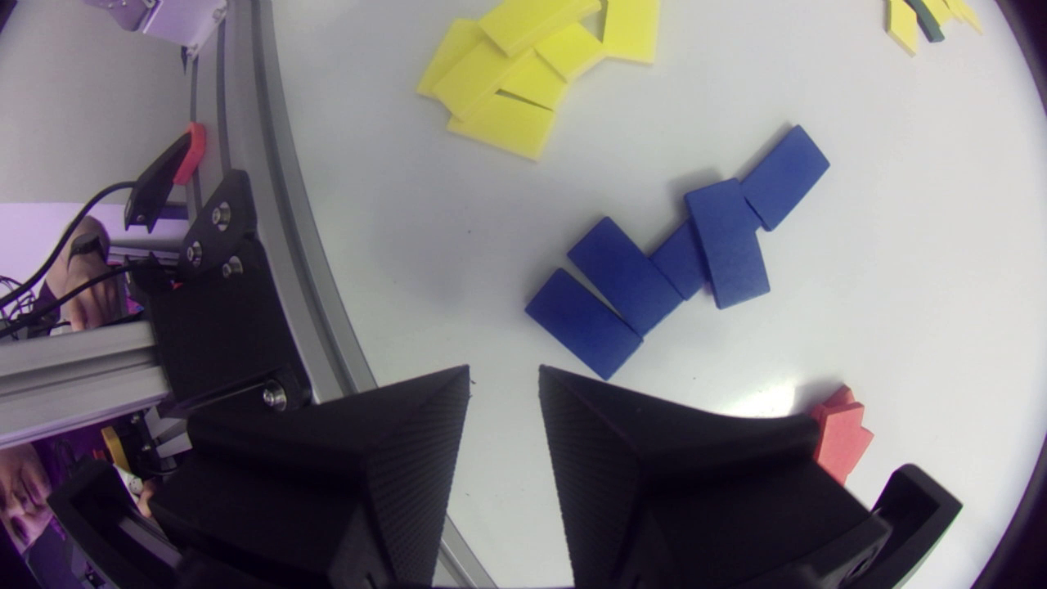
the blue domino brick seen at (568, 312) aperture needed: 2.1 centimeters
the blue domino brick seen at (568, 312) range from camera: 13.7 centimeters
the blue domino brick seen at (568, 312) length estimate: 4.2 centimeters
